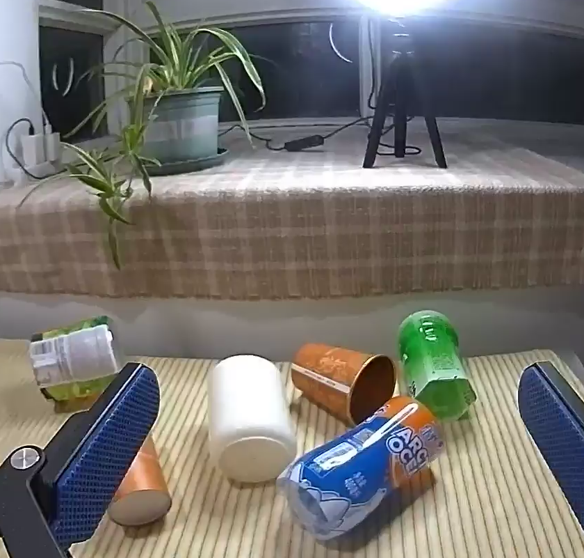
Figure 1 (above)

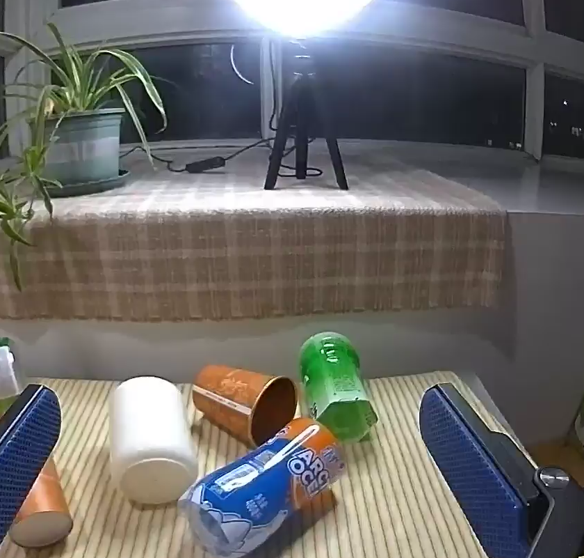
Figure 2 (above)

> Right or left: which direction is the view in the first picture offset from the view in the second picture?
left
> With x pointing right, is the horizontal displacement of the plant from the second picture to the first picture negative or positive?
positive
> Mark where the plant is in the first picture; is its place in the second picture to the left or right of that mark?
left
